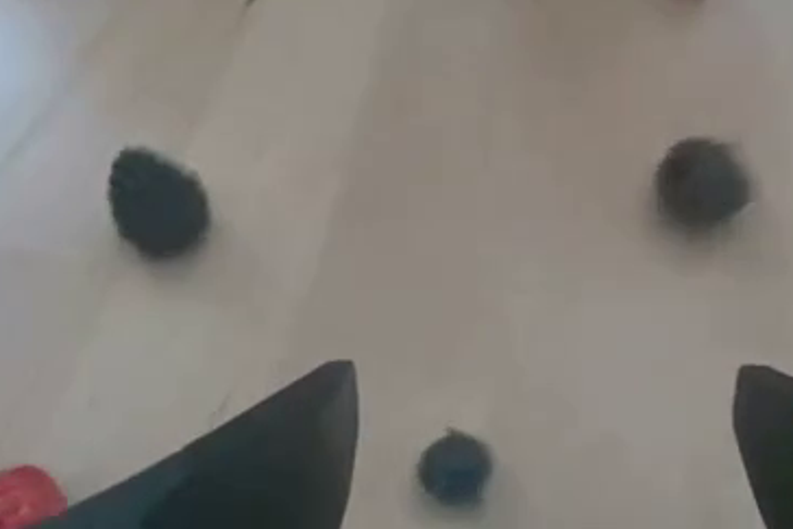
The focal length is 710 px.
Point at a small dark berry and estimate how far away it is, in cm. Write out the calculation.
Location: (454, 466)
Edges: (439, 501), (472, 435)
Apparent size = sqrt((472 - 439)**2 + (501 - 435)**2) = 74 px
Physical size ~ 1.5 cm
Depth = focal length * physical size / apparent size = 710 * 1.5 / 74 = 14.4 cm
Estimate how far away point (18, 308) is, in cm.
16.6
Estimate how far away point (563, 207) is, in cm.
19.6
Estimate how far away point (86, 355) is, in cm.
16.0
